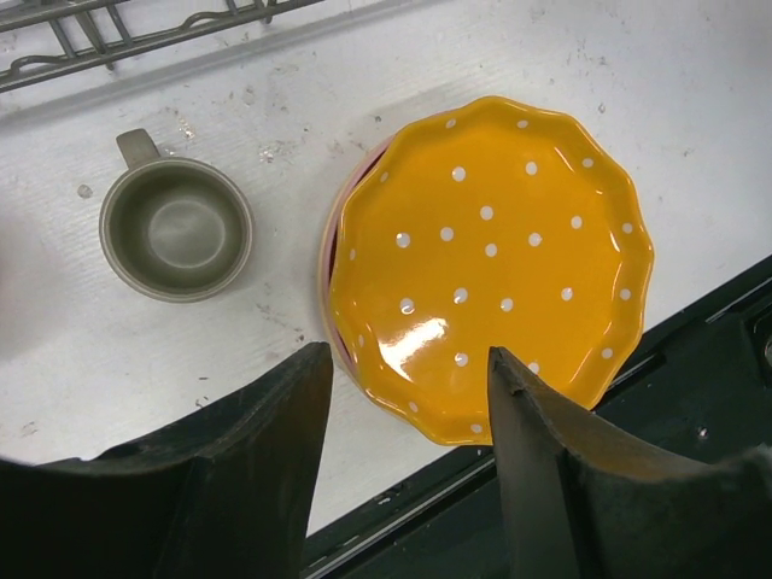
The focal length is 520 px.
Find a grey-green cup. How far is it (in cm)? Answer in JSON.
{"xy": [175, 217], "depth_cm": 27.9}
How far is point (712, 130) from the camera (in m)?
0.426
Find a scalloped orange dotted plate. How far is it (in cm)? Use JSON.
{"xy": [495, 256], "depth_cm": 30.5}
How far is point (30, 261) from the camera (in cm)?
26.3
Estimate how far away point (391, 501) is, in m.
0.352
